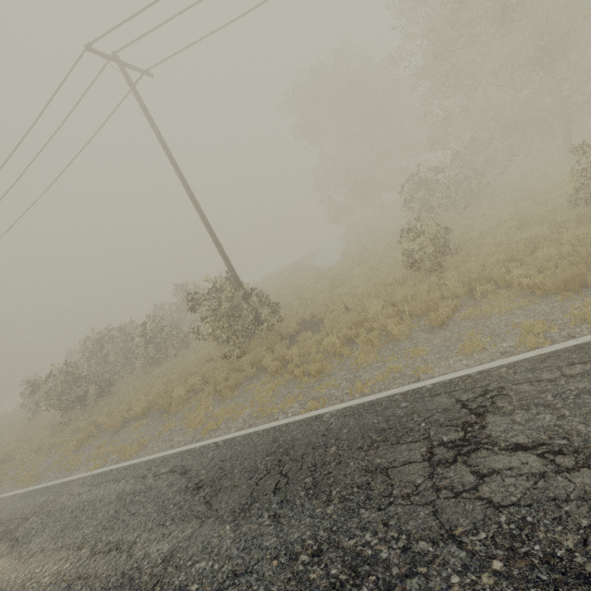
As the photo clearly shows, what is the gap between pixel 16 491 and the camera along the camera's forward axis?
1052cm

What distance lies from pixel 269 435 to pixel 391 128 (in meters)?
30.1

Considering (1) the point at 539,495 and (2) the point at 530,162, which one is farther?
(2) the point at 530,162

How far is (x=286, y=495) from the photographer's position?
191 inches

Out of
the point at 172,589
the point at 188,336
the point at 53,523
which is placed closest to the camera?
the point at 172,589

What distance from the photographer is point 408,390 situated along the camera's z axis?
5875 mm

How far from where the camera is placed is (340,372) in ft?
26.0

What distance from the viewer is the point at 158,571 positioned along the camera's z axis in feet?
15.3

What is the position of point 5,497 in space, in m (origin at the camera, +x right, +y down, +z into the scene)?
(-10.33, 7.17, 10.51)

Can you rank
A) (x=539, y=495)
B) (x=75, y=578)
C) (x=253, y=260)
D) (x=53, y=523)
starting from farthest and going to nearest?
(x=253, y=260) → (x=53, y=523) → (x=75, y=578) → (x=539, y=495)

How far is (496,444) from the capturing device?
13.2 feet

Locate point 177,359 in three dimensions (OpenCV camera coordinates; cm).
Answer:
(-634, 346, 1592)

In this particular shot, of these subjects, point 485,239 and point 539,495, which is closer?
point 539,495

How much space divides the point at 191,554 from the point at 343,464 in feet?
9.07

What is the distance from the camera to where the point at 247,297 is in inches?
467

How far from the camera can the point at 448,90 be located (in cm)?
1612

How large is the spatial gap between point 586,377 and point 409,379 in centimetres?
279

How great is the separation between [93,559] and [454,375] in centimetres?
768

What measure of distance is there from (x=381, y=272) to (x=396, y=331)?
4.90m

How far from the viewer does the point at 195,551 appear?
4684 mm

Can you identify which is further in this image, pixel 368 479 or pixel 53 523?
pixel 53 523

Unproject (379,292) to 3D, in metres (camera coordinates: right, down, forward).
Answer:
(3.00, -0.12, 10.60)
